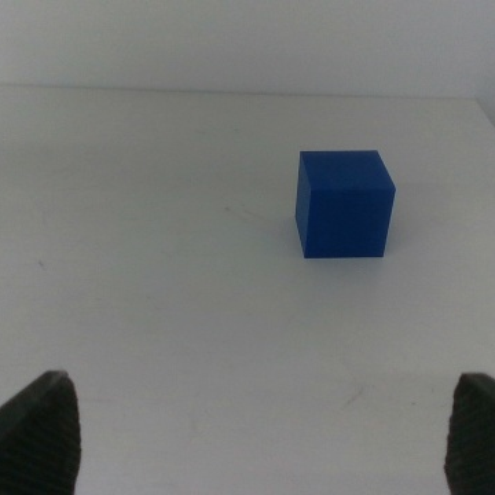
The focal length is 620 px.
Straight-line range from the fingertips to the small matte dark-blue cube: 27.3 cm.
